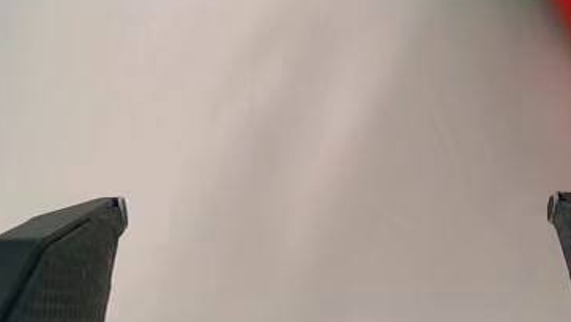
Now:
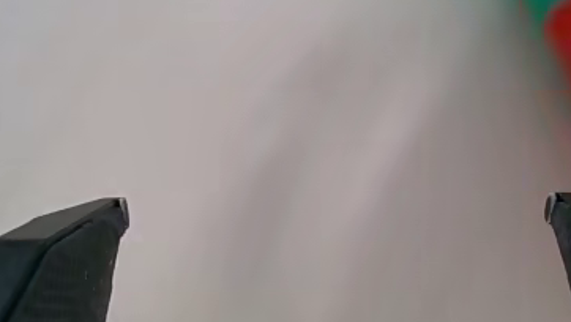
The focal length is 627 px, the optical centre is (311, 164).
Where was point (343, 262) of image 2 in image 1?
[363, 174]
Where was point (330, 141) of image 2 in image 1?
[336, 72]
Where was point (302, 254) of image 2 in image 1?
[326, 171]
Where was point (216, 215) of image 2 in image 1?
[246, 148]
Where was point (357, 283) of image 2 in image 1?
[378, 189]
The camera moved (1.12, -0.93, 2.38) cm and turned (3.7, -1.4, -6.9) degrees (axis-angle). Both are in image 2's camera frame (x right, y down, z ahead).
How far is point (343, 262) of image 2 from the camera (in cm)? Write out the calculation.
Match in image 1: (363, 174)
Lens distortion: small
Without the rotation = (363, 174) rotated by (-3.7, 1.4, 6.9) degrees = (375, 222)
Parallax in y = 222 - 262 = -40 px
Pixels from centre = 222 - 164 = 58 px
Depth = (focal length * move down - pixels from centre * move ahead) / parallax = (627 * (-0.93) - 58 * 2.38) / (-40) = (-583.11 - 138.04) / (-40) = -721.15 / (-40) = 18.0 cm
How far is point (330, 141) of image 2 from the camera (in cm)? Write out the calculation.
Match in image 1: (336, 72)
Lens distortion: small
Without the rotation = (336, 72) rotated by (-3.7, 1.4, 6.9) degrees = (359, 117)
Parallax in x = 359 - 330 = 29 px
Pixels from centre = 359 - 311 = 48 px
Depth = (focal length * move right - pixels from centre * move ahead) / parallax = (627 * 1.12 - 48 * 2.38) / 29 = (702.24 - 114.24) / 29 = 588 / 29 = 20.3 cm
